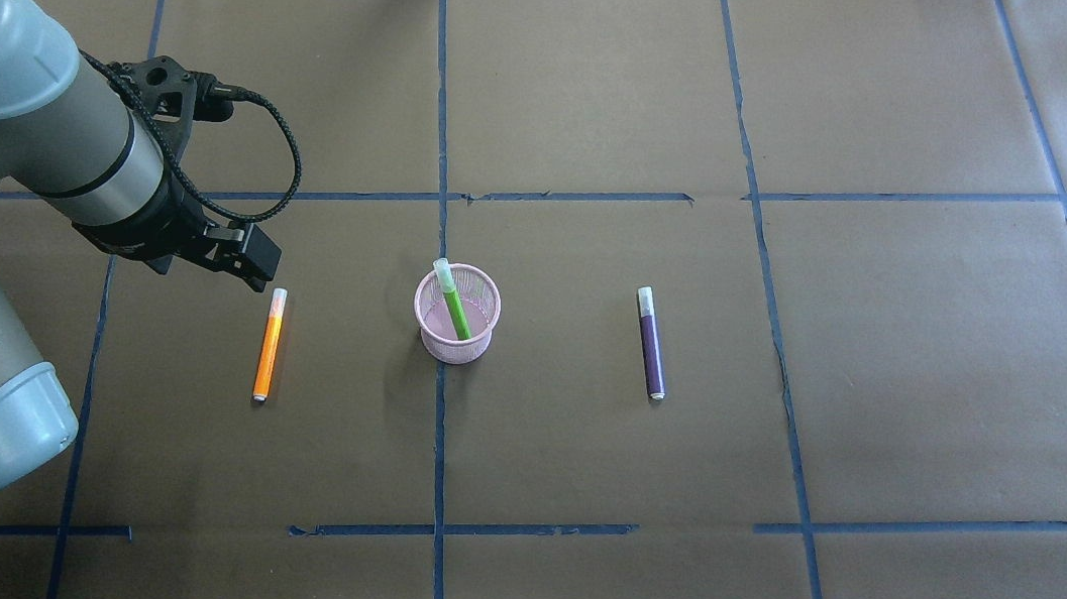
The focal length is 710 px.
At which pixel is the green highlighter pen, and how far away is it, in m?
(442, 269), 0.756 m
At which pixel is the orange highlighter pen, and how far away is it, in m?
(278, 303), 0.841 m
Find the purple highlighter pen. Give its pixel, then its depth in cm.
(652, 350), 81.7 cm
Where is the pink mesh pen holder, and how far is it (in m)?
(478, 312), 0.832 m
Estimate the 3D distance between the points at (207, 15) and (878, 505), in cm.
104.0
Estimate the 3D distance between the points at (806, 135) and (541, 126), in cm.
34.9
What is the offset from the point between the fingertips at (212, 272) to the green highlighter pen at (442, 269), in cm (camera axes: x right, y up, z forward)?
20.1, 0.5, 13.1
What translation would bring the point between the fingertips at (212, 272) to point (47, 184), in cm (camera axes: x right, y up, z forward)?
-1.3, 4.7, -22.8
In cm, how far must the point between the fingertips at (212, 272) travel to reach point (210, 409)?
23.8
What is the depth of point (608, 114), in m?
0.944
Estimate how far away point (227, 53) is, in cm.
97.2
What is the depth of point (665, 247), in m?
0.874
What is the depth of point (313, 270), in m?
0.861
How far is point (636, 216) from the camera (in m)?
0.890
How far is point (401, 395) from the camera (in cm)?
81.0
